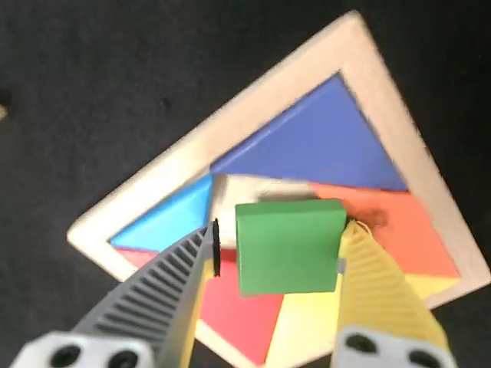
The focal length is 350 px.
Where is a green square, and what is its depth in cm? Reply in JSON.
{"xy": [288, 241], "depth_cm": 12.2}
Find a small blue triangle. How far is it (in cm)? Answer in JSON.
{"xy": [181, 214], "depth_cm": 12.2}
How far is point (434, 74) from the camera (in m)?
0.107
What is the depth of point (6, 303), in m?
0.161
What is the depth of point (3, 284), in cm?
15.5
